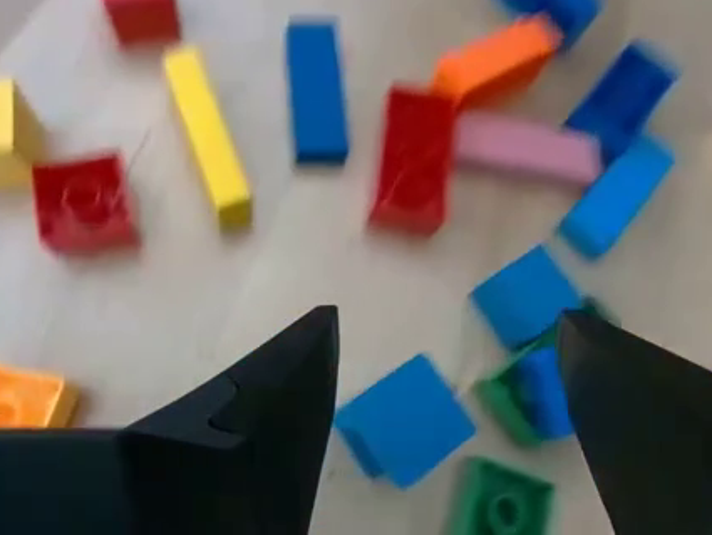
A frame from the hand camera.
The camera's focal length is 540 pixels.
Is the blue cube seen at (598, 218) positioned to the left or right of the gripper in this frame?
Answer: right
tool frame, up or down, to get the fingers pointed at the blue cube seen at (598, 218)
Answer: down
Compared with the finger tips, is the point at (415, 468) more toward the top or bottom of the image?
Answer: bottom
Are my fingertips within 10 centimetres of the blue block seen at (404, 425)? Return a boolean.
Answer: true
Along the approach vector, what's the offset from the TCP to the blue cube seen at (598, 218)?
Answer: around 15.2 centimetres
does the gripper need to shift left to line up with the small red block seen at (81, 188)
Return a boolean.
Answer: true
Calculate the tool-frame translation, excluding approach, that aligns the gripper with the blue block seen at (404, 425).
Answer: left 0.4 centimetres, down 5.4 centimetres
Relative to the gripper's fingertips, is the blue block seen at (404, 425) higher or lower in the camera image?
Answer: lower
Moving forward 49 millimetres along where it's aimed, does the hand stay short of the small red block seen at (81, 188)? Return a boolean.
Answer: true
